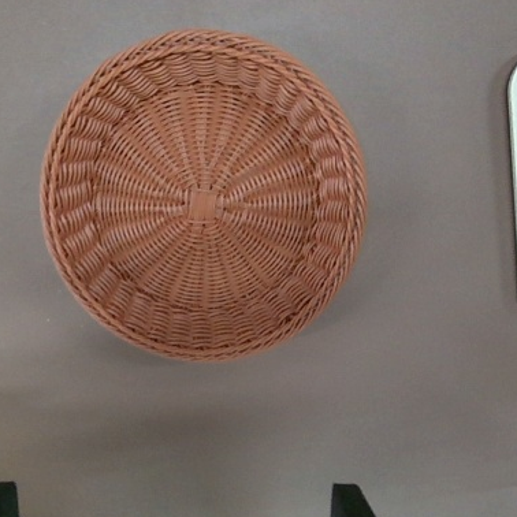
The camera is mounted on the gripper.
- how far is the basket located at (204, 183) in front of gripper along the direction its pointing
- 36.6 cm
